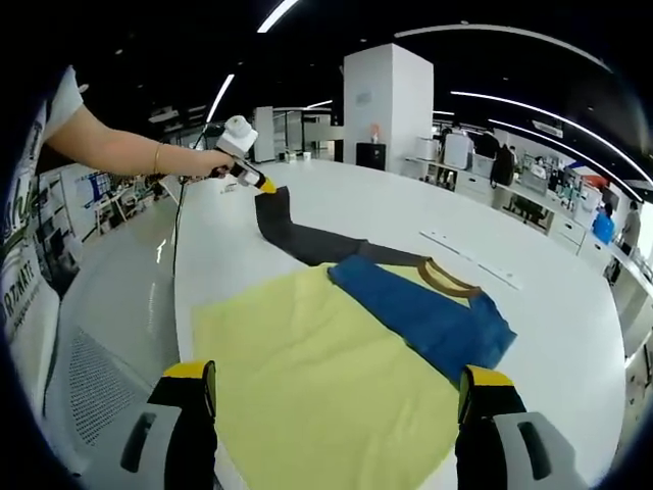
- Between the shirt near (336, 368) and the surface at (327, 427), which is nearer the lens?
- the surface at (327, 427)
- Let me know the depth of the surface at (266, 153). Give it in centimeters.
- 527.2 centimeters
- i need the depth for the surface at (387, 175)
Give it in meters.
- 1.192 meters
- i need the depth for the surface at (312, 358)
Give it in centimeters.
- 24.0 centimeters
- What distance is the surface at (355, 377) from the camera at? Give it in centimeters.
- 22.0 centimeters
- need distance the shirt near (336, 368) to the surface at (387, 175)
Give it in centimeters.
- 120.9 centimeters
